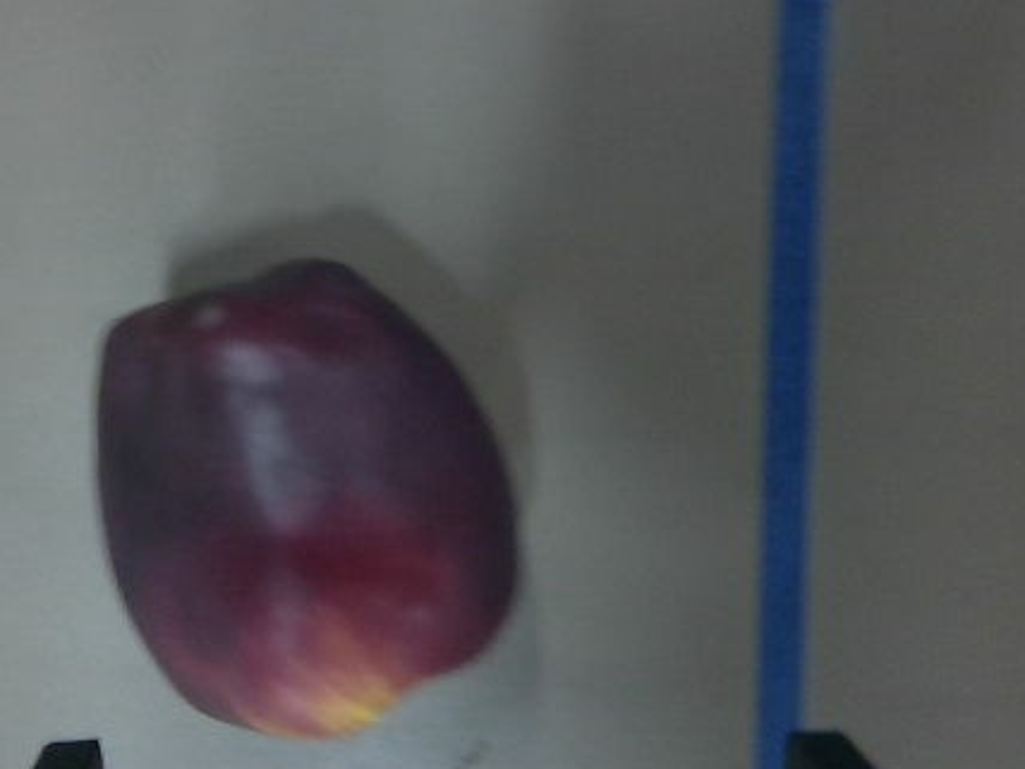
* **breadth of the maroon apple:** 0.08 metres
